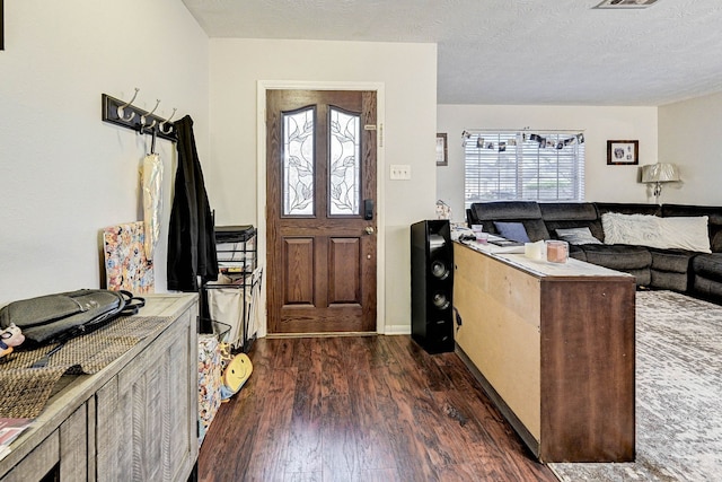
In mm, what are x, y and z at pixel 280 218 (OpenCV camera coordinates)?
(-644, -180, 3615)

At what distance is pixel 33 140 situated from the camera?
4.61ft

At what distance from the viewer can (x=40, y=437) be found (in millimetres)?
741

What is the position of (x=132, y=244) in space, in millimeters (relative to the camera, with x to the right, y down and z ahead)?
(-1049, 16, 2078)

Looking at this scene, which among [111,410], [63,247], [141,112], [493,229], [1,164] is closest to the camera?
[111,410]

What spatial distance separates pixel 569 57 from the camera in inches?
153

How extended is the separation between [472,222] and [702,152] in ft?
9.84

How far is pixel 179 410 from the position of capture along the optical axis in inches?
58.3

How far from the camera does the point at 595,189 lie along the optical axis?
6148 mm

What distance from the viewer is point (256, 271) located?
3443 millimetres

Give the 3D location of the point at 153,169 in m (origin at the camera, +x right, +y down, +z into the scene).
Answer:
(-1.02, -0.35, 2.23)

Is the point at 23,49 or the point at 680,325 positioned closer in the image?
the point at 23,49

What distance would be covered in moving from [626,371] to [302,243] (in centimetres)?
243

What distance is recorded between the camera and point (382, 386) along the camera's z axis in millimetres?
2674

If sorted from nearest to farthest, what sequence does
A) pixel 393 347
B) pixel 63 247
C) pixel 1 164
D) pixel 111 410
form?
pixel 111 410 → pixel 1 164 → pixel 63 247 → pixel 393 347

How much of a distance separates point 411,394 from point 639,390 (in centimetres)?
129

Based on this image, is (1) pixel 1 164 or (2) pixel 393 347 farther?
(2) pixel 393 347

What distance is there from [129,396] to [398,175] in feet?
9.34

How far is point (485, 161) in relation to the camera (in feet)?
19.6

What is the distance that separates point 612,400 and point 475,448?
0.60 m

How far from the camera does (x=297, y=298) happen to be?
144 inches

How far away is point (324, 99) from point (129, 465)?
3.02 meters
